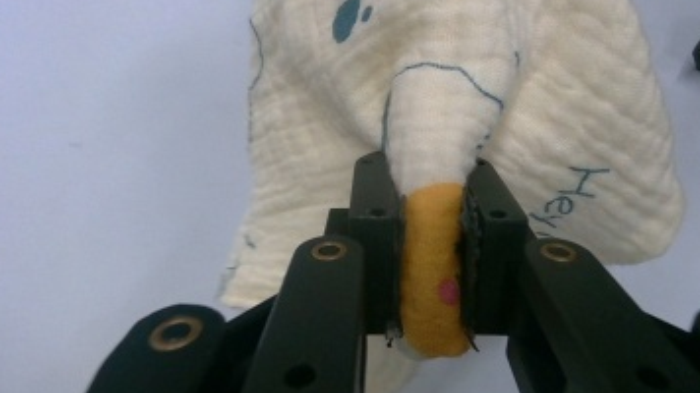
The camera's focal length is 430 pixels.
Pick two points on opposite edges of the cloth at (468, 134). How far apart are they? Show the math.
Physical size ≈ 13.7 cm
Edges: (250, 134), (669, 134)
Apparent size = 669 - 250 = 419 px
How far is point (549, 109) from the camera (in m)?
0.118
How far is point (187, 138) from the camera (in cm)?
20.6
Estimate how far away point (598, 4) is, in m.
0.114
